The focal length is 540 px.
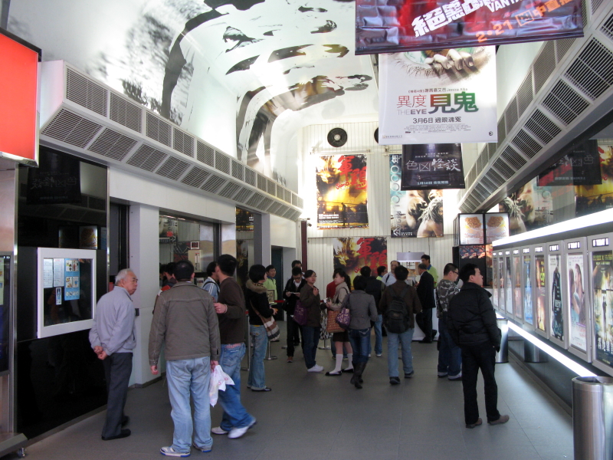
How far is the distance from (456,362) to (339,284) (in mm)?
2072

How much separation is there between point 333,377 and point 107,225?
390 cm

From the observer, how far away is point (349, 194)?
59.1ft

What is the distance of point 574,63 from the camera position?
4.69m

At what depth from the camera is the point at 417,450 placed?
479 centimetres

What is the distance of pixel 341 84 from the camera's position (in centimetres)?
1282

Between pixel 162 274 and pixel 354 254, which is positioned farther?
pixel 354 254

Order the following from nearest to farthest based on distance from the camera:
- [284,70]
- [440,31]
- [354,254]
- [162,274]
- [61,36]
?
1. [440,31]
2. [61,36]
3. [162,274]
4. [284,70]
5. [354,254]

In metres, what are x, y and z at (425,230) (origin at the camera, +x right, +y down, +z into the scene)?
(3.84, 0.01, 17.50)

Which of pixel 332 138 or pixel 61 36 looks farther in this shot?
pixel 332 138

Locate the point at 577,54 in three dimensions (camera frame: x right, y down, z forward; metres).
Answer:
(2.27, -1.47, 4.55)

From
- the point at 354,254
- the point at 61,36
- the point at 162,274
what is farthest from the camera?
the point at 354,254

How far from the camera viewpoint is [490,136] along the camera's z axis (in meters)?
6.13

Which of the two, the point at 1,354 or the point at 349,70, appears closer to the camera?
the point at 1,354

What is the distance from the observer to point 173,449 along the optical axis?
4.76m

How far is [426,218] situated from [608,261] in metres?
13.3

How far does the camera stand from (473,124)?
6156mm

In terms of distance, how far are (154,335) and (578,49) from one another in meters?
4.31

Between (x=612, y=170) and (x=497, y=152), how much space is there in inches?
146

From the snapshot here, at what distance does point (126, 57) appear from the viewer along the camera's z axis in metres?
7.08

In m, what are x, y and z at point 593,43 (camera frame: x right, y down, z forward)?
(2.26, -1.47, 4.28)

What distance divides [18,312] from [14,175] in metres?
1.26

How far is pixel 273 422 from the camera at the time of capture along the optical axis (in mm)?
5742
